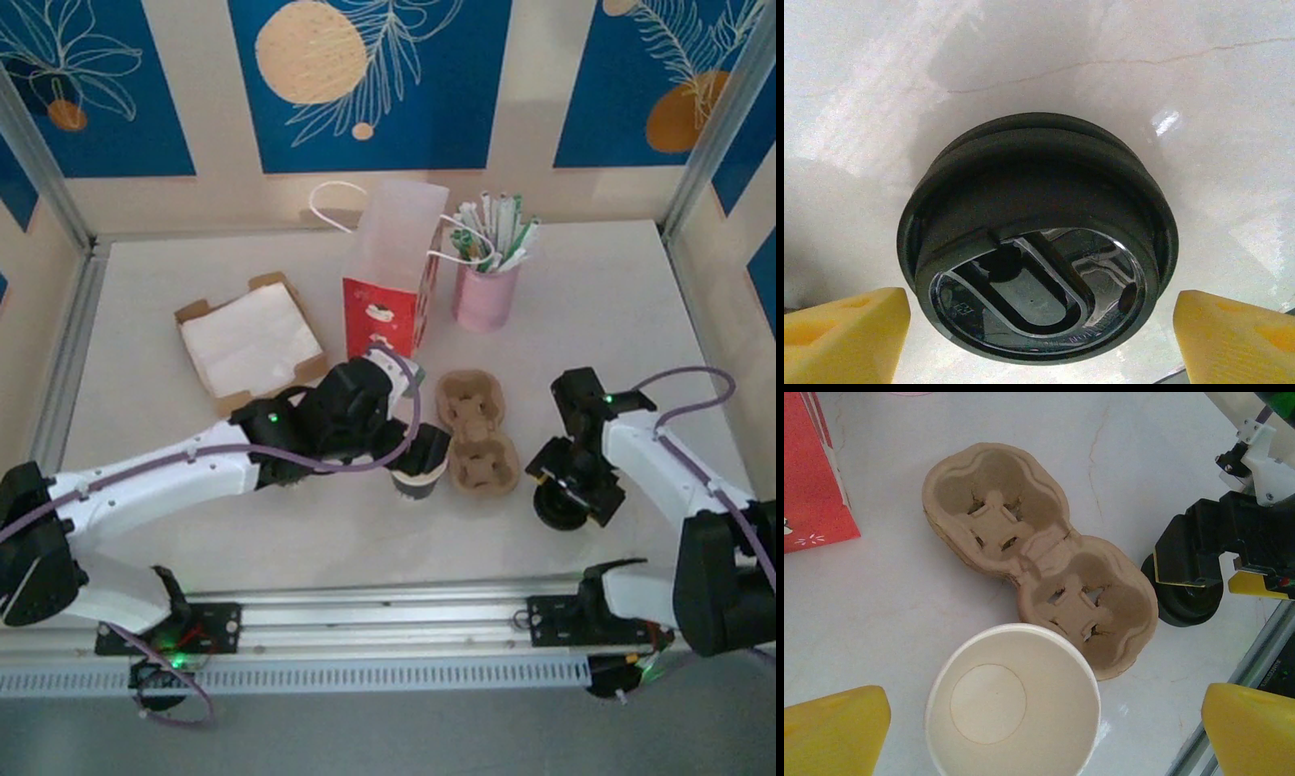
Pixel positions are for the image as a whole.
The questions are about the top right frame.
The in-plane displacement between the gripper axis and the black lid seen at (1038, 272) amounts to 1 mm to the left and 16 mm up.
